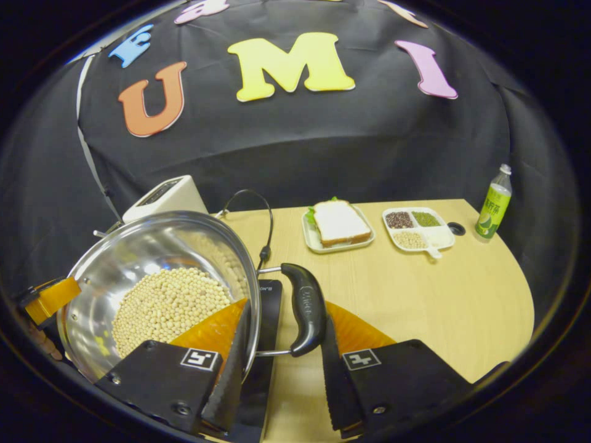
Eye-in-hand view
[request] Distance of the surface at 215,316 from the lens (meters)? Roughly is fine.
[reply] The depth is 0.10 meters.
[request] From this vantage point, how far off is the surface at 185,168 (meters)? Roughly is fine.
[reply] Somewhere near 0.58 meters.
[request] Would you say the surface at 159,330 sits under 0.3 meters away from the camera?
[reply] yes
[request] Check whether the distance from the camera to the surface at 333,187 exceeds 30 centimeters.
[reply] yes
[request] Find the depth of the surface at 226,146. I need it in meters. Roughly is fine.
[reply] The camera is 0.55 meters from the surface at 226,146.
